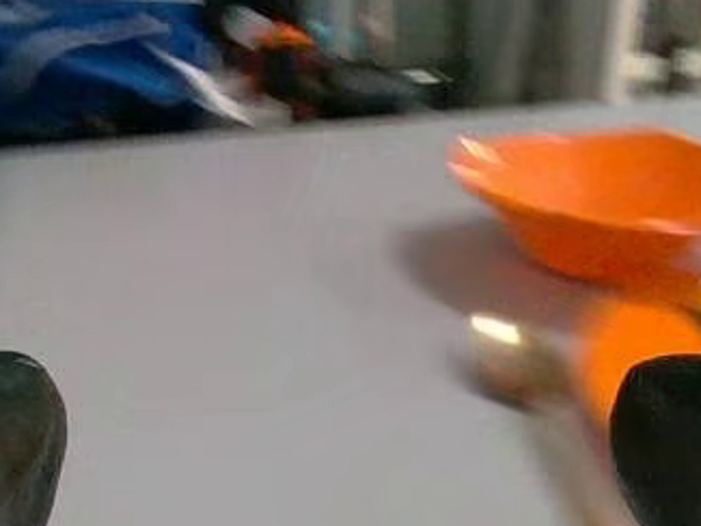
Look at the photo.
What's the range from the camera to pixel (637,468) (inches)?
3.9 in
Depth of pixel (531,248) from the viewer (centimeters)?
51.4 cm
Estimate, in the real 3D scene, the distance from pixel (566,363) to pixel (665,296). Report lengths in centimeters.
9.1 cm
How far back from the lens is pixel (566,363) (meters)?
0.418 m
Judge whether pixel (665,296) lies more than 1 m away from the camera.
no
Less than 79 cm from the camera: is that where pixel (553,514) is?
yes
